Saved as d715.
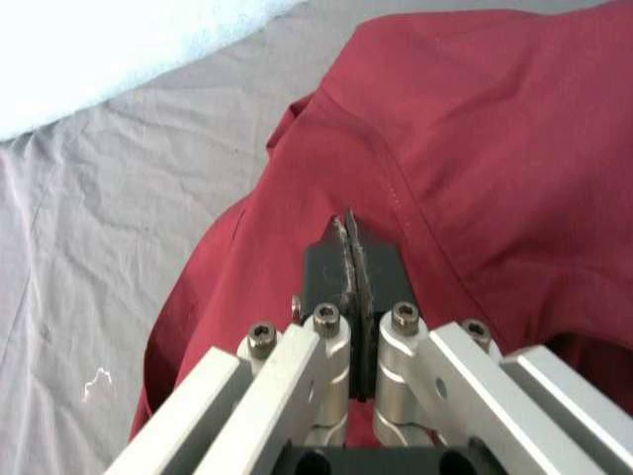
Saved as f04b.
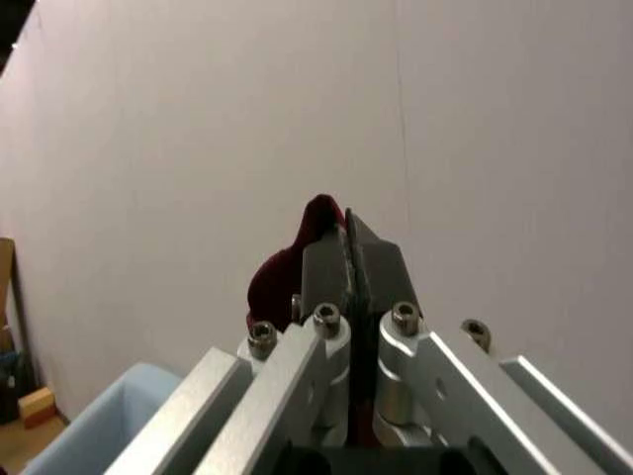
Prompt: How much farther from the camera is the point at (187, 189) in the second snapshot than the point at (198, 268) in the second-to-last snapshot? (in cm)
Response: 82.9 centimetres.

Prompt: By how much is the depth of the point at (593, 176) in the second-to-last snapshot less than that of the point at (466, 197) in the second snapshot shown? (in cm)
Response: 42.1 centimetres.

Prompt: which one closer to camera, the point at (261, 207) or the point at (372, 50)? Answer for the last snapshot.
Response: The point at (372, 50).

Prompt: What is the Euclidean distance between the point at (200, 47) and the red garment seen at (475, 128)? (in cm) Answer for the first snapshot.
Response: 36.8 centimetres.

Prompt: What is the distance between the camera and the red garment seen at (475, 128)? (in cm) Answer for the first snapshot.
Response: 14.9 centimetres.

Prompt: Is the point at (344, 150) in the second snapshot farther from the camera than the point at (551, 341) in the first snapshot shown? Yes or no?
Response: Yes.

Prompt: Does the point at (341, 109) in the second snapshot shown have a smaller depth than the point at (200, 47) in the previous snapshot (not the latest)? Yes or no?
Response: No.

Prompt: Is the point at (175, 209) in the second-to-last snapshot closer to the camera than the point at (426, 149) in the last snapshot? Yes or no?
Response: Yes.

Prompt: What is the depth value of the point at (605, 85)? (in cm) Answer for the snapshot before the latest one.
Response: 13.1 centimetres.

